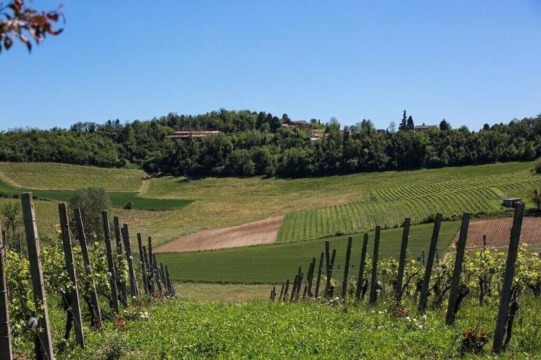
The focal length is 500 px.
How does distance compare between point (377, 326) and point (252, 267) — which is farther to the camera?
point (252, 267)

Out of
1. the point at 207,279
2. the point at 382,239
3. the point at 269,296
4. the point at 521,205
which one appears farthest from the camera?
the point at 382,239

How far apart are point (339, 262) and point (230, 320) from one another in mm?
28288

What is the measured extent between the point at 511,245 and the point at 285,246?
42996mm

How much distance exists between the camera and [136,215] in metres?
79.9

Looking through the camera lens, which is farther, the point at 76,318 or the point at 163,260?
the point at 163,260

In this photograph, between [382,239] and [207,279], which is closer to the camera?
[207,279]

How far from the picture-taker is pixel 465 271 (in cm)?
1345

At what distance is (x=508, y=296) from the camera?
794 centimetres

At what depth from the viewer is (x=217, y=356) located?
7809mm

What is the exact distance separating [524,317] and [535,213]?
48.0m

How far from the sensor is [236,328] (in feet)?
32.2

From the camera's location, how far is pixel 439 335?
837 centimetres

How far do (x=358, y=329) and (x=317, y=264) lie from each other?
31396 millimetres

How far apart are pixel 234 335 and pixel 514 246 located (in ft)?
16.2

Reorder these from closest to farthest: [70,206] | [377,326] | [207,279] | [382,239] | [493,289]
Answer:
[377,326]
[493,289]
[207,279]
[382,239]
[70,206]

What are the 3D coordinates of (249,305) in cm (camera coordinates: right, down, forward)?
(-66, 388, 1553)

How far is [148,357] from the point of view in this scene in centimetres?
802

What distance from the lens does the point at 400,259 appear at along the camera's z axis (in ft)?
41.3

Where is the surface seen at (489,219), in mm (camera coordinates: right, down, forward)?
(22212, 4051, 51125)

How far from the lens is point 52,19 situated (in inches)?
94.1

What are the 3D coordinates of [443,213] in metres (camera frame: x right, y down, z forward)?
(20.26, 3.87, 58.81)

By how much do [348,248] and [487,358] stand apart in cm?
863
